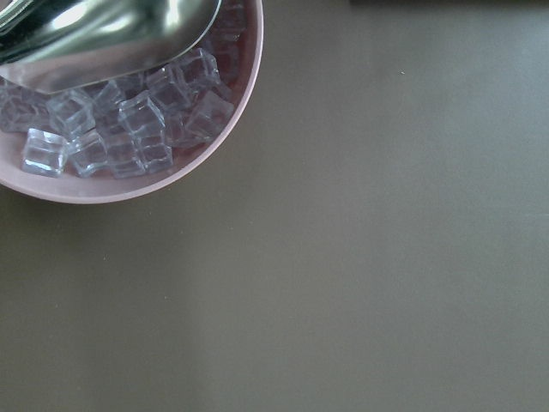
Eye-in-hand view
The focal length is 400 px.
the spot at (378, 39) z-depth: 32.5 cm.
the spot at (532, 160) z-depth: 33.9 cm.
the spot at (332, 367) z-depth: 33.6 cm.
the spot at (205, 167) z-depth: 32.1 cm.
